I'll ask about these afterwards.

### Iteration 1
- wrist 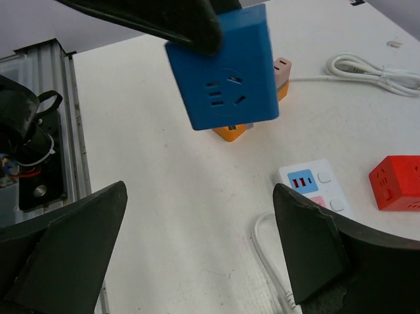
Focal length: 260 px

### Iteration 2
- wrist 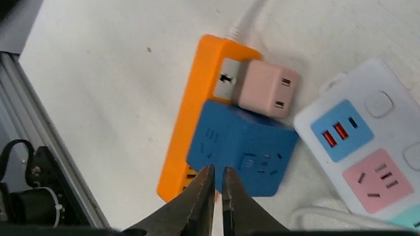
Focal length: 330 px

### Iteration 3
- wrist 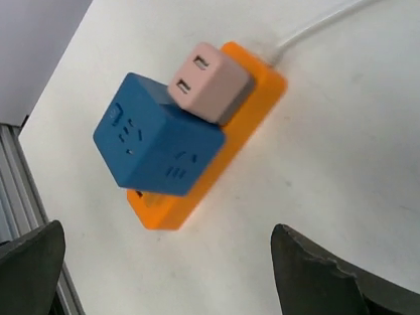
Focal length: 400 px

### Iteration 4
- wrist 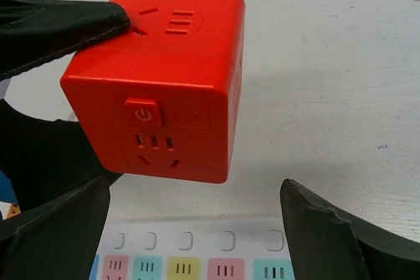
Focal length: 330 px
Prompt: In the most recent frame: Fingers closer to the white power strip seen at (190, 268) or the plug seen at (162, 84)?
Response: The plug

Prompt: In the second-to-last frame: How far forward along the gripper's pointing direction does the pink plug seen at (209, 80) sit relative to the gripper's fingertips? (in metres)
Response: 0.118 m

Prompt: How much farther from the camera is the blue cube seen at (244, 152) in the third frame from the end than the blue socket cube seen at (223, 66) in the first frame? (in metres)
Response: 0.093 m

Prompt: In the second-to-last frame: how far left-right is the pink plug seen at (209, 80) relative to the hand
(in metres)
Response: 0.021 m right

